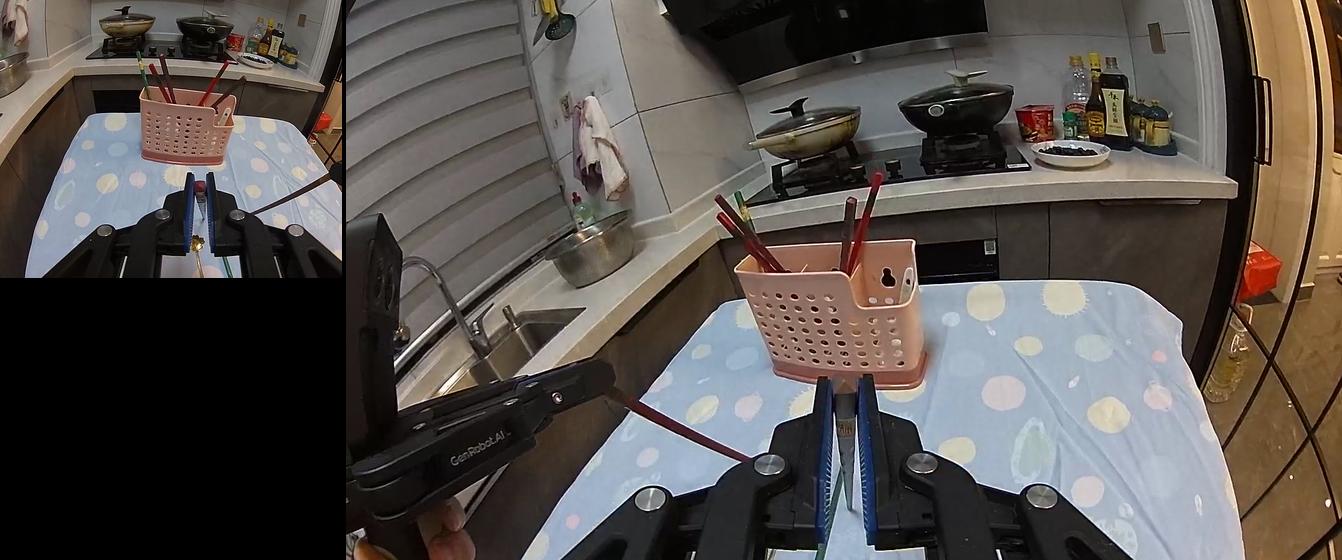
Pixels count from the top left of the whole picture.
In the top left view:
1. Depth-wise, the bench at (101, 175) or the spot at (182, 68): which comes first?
the bench at (101, 175)
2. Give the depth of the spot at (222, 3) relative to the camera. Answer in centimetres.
101cm
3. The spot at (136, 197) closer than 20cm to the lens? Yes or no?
no
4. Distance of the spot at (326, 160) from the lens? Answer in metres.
0.88m
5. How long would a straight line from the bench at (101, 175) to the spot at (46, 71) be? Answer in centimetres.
66cm
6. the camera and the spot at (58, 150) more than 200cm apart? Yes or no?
no
